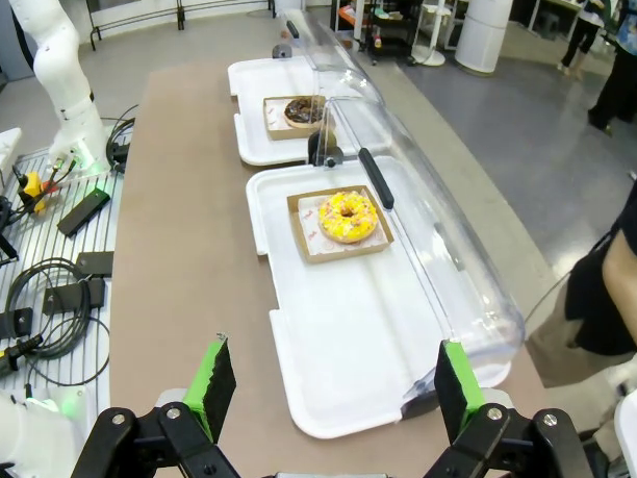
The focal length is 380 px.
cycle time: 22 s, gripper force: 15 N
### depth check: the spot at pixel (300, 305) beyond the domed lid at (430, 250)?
yep

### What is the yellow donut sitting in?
A shallow cardboard tray

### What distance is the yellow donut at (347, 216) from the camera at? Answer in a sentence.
I'd estimate 61.1cm.

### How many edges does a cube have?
12 edges

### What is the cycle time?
22 s

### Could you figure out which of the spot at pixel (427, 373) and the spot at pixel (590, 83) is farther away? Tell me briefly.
The spot at pixel (590, 83).

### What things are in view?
Donuts, trays, clear lids, cables, a robot arm, people

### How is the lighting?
The scene is brightly and fairly evenly lit.

